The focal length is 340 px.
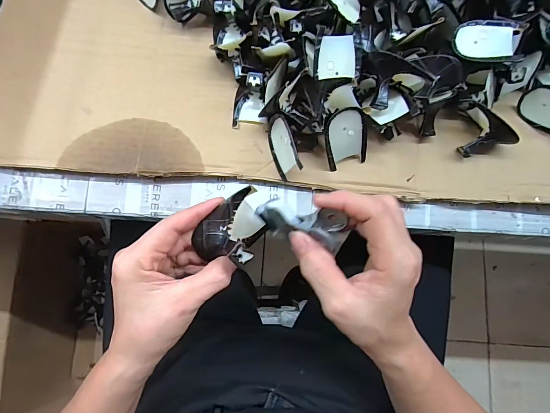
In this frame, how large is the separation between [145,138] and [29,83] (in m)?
0.154

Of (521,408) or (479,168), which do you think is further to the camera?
(521,408)

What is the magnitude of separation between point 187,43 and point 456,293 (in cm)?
131.1

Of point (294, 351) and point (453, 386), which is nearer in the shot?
point (453, 386)

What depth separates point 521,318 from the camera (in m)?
1.199

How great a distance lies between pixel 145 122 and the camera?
15.15 inches

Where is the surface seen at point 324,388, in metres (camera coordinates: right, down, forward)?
(0.047, 0.174, 0.322)

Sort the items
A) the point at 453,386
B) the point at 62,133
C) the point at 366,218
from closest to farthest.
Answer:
the point at 366,218, the point at 453,386, the point at 62,133

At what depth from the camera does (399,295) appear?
0.760ft

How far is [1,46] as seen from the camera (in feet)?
1.319

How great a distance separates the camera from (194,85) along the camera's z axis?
40.3 cm

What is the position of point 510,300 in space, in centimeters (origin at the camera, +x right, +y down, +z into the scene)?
(84.6, 33.7, 121.1)

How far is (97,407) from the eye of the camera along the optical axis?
0.820ft

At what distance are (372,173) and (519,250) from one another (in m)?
1.155

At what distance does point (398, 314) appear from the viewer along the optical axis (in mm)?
236

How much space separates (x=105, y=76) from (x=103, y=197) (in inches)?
5.68

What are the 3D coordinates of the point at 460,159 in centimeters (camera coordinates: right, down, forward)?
(21.4, -5.4, 38.7)

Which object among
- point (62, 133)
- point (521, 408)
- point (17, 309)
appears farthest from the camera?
point (521, 408)

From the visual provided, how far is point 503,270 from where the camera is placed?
1221 mm

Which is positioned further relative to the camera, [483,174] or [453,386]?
[483,174]

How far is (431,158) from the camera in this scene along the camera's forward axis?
392mm

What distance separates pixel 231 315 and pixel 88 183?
0.266 m

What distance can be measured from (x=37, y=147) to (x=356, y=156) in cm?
35.4
